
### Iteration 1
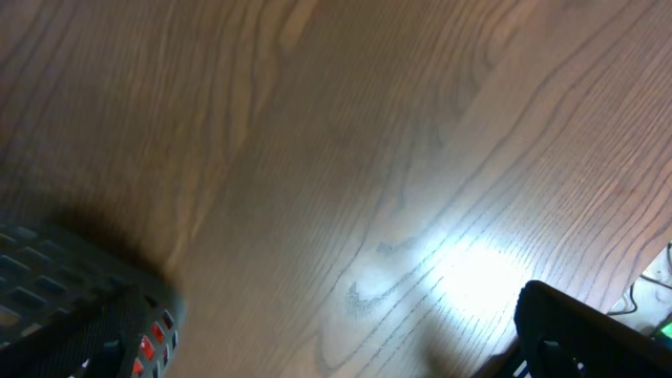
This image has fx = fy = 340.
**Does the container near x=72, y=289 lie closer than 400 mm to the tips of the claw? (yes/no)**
Yes


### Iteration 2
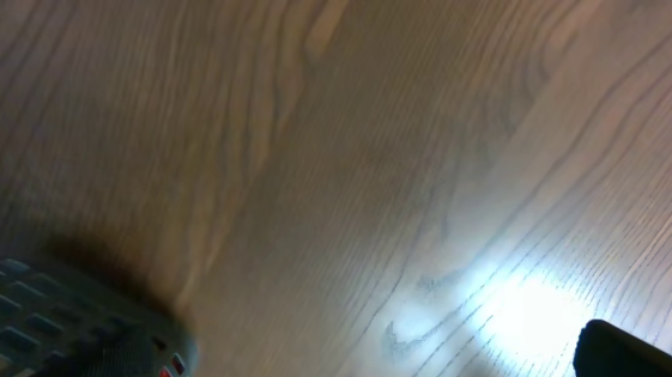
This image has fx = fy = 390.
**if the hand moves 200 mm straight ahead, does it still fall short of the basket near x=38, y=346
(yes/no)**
No

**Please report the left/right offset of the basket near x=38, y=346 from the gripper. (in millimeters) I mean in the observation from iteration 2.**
254 left

